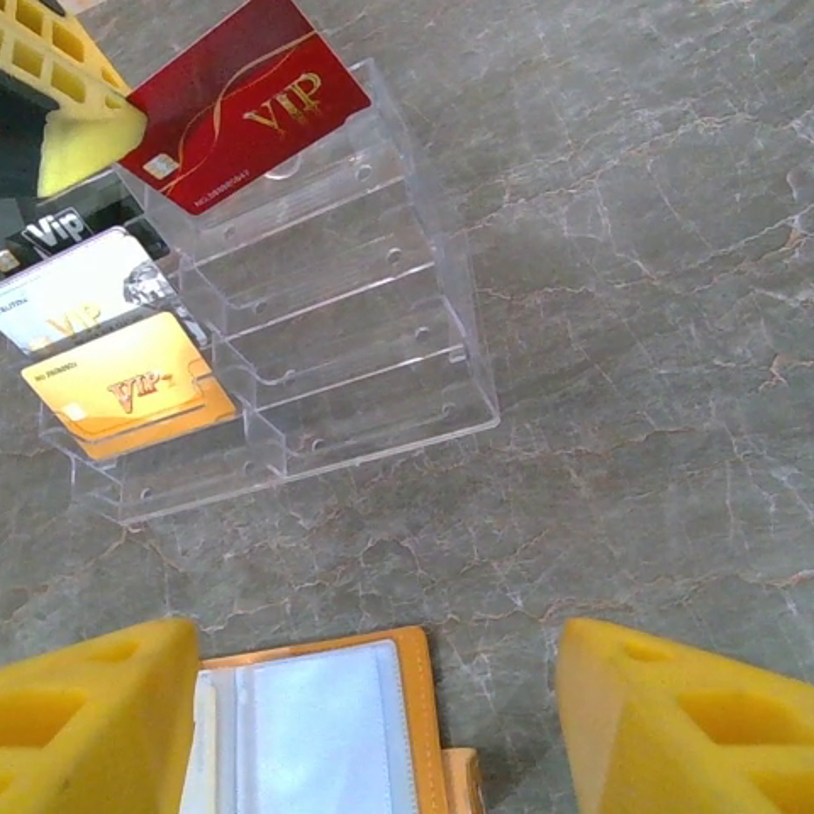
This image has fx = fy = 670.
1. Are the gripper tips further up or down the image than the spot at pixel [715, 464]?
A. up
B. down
B
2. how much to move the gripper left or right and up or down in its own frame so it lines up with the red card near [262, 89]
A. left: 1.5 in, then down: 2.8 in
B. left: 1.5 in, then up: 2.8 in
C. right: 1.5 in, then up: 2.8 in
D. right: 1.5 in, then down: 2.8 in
B
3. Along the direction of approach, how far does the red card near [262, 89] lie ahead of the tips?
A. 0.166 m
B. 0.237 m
A
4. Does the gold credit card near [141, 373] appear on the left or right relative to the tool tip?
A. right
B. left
B
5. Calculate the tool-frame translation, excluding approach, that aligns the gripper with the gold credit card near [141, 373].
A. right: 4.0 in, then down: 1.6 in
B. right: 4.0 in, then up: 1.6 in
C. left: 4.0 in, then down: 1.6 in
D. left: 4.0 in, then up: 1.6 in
C
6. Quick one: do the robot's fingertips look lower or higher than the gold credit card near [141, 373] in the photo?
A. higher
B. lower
B
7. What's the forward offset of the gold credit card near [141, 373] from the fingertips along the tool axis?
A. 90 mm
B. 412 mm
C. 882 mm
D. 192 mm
D
